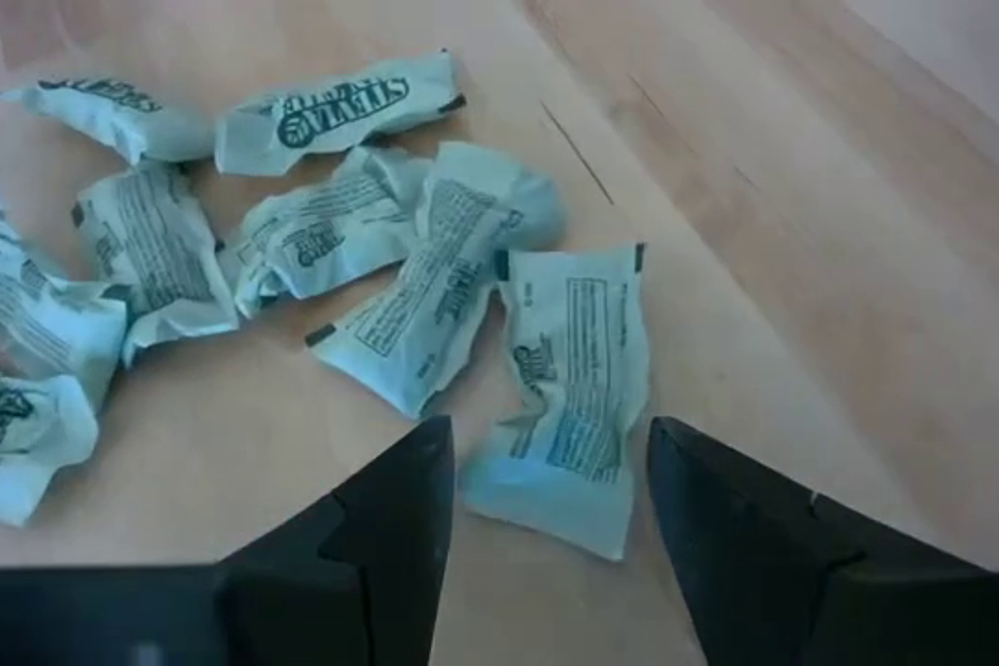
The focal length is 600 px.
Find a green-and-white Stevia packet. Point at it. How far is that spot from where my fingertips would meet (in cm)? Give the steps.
Where the fingertips would meet: pixel (555, 446), depth ≈ 11.0 cm
Green-and-white Stevia packet: pixel (315, 119), depth ≈ 14.1 cm
Forward = object depth − fingertip depth = 14.1 − 11.0 = 3.1 cm
Right of the fingertips ≈ -5.4 cm
Down from the fingertips ≈ -7.2 cm
Straight-line distance = √(forward² + right² + down²) = √(3.1² + (-5.4)² + (-7.2)²) = 9.5 cm
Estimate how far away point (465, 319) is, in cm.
11.6
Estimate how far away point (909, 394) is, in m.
0.112
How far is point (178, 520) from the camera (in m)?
0.111
